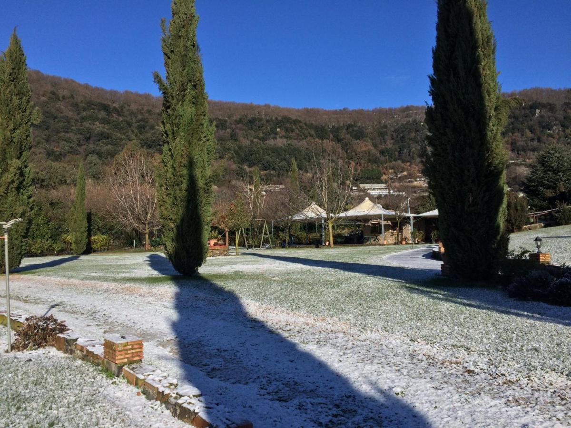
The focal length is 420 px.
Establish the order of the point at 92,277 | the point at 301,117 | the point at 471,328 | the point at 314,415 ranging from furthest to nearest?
the point at 301,117 → the point at 92,277 → the point at 471,328 → the point at 314,415

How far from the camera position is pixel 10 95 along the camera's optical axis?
1438 cm

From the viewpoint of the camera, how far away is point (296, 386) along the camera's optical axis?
365 centimetres

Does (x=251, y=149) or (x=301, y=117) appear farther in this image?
(x=301, y=117)

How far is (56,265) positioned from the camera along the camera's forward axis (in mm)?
18719

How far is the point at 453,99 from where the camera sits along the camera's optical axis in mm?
9188

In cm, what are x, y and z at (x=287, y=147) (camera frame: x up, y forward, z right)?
(954, 6081, 24)

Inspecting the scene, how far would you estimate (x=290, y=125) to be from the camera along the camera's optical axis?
72.9 meters

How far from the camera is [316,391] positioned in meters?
3.52

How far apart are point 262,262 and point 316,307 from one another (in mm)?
9729

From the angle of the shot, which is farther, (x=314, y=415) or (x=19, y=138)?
(x=19, y=138)

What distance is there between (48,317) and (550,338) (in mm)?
6165

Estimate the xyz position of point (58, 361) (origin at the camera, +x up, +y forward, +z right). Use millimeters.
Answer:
(-1555, 4465, -2394)

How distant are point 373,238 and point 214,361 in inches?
1080

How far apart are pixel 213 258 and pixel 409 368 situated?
1732cm

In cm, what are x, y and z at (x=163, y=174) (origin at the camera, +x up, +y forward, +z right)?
(111, 1198, -344)

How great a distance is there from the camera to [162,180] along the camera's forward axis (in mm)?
11938

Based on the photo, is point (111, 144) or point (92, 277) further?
point (111, 144)

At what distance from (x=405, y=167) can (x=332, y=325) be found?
2263 inches

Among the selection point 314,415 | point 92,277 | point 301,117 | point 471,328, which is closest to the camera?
point 314,415

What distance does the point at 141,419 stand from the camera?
304 cm

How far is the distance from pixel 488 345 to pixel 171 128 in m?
10.0

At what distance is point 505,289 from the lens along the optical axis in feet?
27.2
